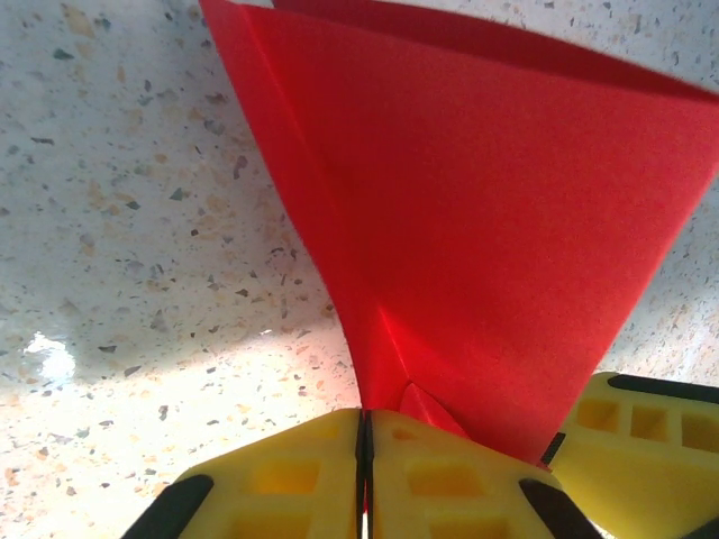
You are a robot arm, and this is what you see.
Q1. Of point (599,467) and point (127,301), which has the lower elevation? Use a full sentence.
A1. Of point (599,467) and point (127,301), point (127,301) is lower.

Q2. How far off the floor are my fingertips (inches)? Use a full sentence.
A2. The tool tip's height over the floor is 1.2 inches.

